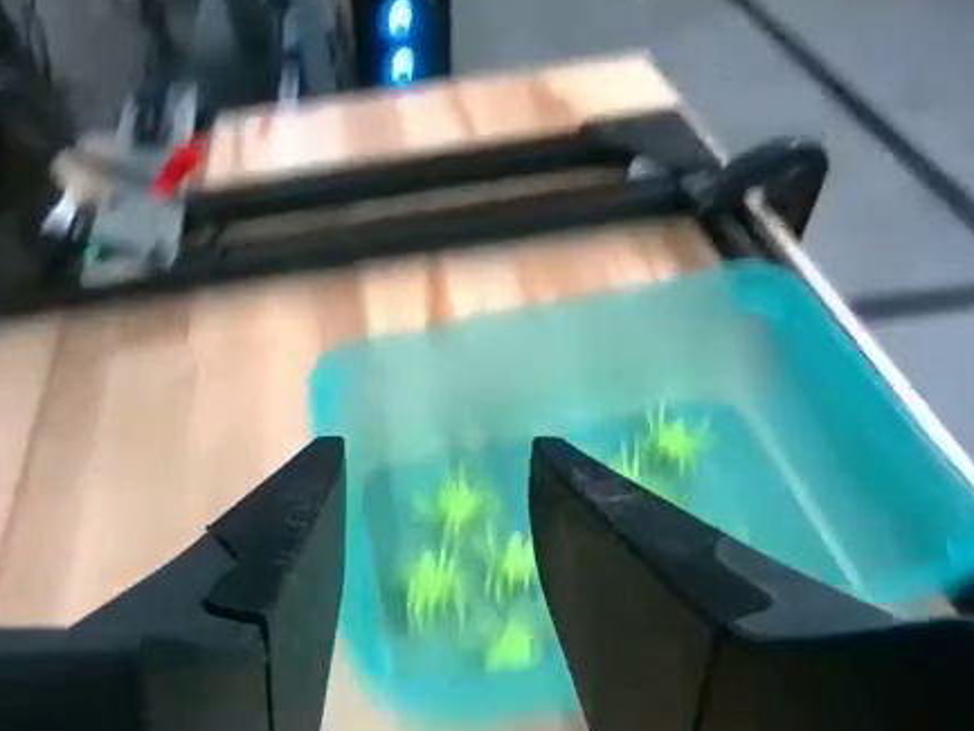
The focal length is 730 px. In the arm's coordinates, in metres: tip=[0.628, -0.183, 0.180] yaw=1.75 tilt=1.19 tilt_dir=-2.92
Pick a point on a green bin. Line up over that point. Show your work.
Green bin: at (840, 426)
Going straight down, the gripper lands: below the picture
Gap right in the picture: about 0.142 m
Gap up in the picture: about 0.110 m
Picture right, in the arm's axes = (cos(yaw), sin(yaw)) = (cos(1.75), sin(1.75)) = (-0.178, 0.984)
Picture up, in the arm's axes = (-sin(yaw), cos(yaw)) = (-0.984, -0.178)
Move = gap right * picture right + gap up * picture up = 0.142 * (-0.178, 0.984) + 0.110 * (-0.984, -0.178) = (-0.134, 0.120) m
Goal = tip + move = (0.628, -0.183) + (-0.134, 0.120) = (0.494, -0.063) m
Distance to move = sqrt((-0.134)^2 + 0.120^2) = 0.180 m
Lined up to begin with (within 0.02 m)? 0.180 >= 0.02, so no
